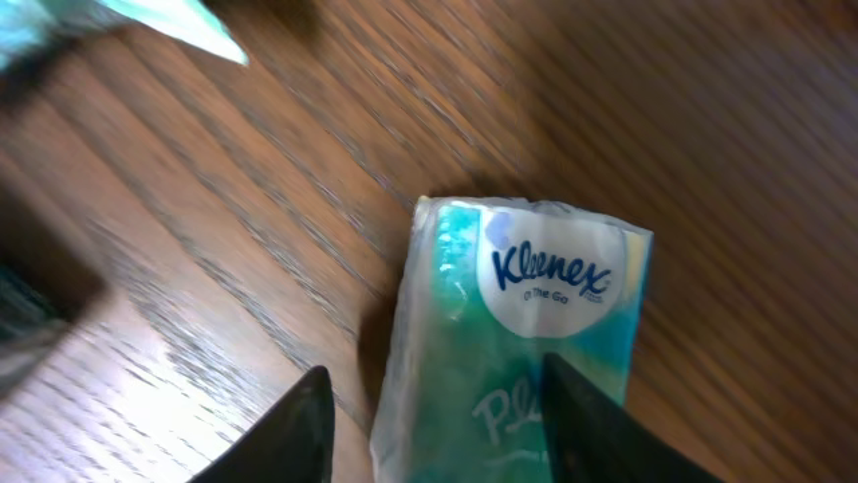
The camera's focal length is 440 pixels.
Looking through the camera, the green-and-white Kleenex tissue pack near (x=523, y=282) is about 89mm away.
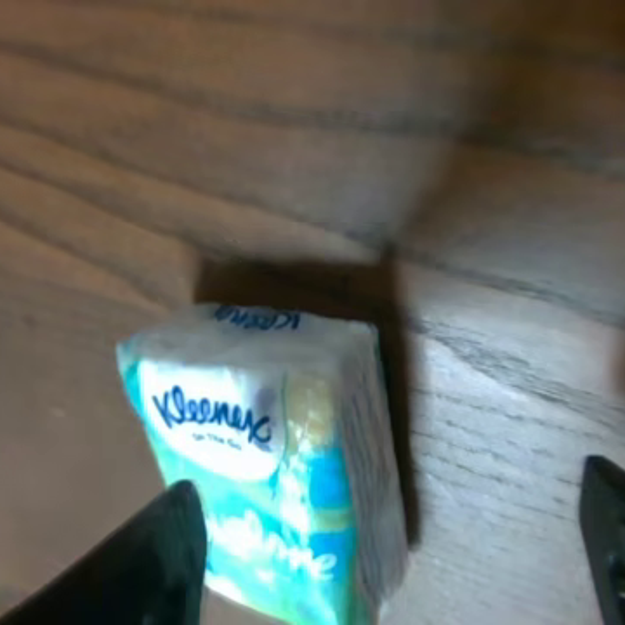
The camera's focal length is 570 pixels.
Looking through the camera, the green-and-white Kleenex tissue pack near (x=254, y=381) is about 102mm away.
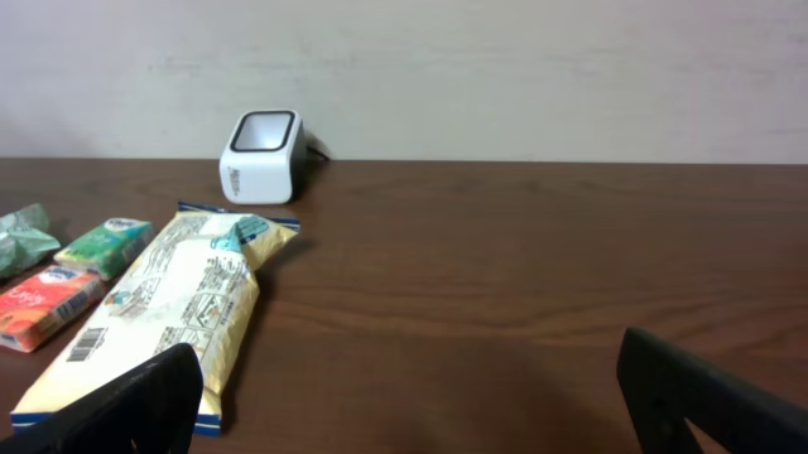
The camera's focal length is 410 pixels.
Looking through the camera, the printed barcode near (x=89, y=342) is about 280mm away.
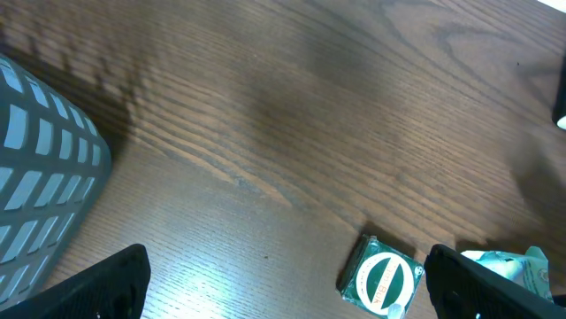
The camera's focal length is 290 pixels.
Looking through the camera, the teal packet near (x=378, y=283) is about 266mm away.
